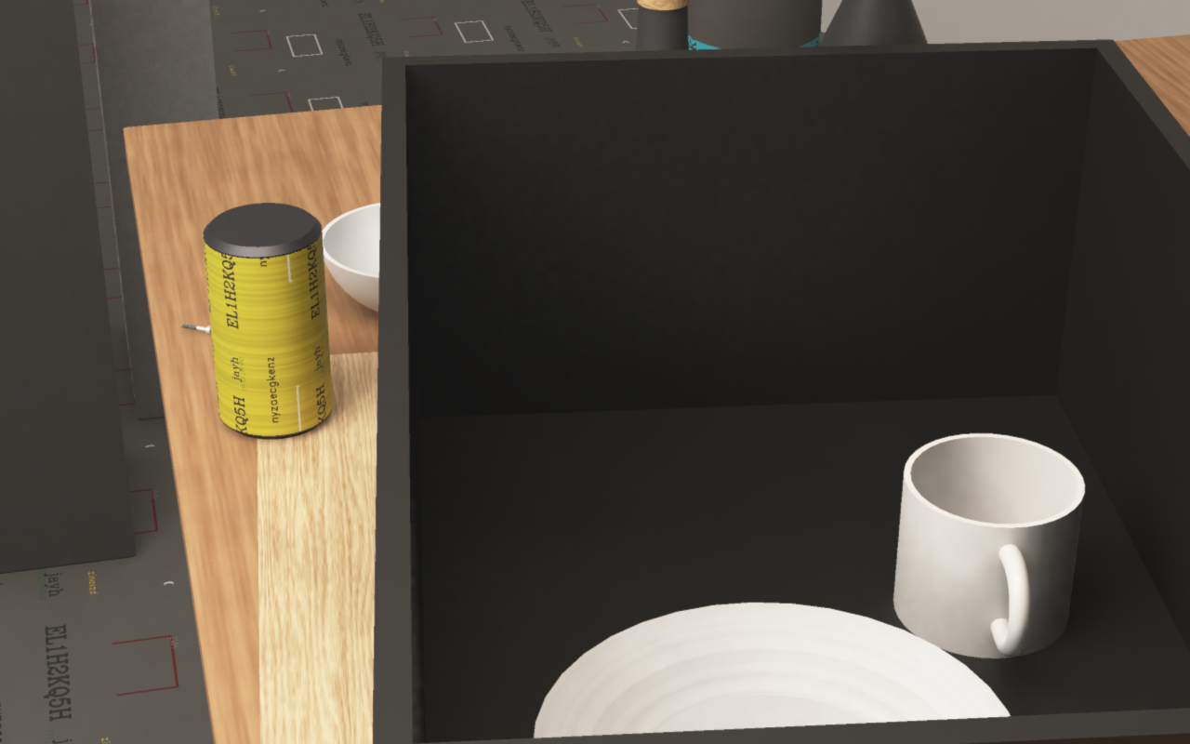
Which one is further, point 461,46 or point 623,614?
point 461,46

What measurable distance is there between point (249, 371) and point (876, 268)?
0.36m

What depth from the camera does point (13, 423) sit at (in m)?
2.53

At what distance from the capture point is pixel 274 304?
123.7 centimetres

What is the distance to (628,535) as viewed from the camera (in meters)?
1.19

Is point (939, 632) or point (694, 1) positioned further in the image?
point (694, 1)

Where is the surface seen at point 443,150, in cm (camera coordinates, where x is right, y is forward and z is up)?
(-8.2, 121.9, 12.1)

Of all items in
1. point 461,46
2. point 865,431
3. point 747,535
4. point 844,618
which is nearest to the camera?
point 844,618

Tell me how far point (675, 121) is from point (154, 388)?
1809 millimetres

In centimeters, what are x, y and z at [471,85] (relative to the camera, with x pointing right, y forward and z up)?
(-6.6, 120.2, 15.4)

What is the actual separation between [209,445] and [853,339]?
375 mm

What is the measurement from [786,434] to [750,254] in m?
0.11

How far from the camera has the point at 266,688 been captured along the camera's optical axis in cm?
107.8

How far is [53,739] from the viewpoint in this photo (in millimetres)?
2354

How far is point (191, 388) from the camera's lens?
1335 mm

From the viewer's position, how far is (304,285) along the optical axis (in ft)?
4.08

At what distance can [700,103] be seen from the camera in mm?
1217
